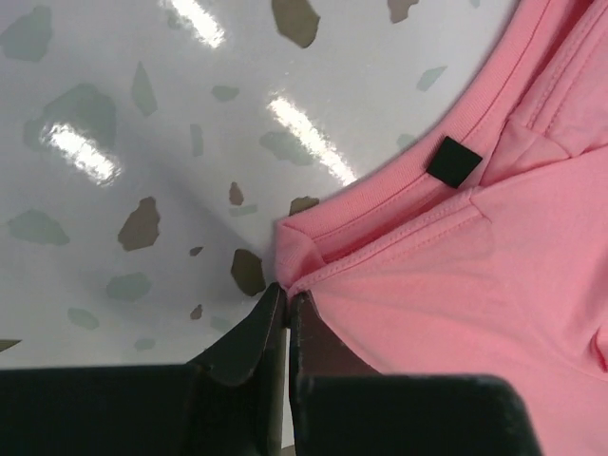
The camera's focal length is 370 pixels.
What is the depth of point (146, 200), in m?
0.125
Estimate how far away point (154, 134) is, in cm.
11.9
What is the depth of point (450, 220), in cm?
15.3
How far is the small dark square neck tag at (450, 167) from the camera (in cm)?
14.4
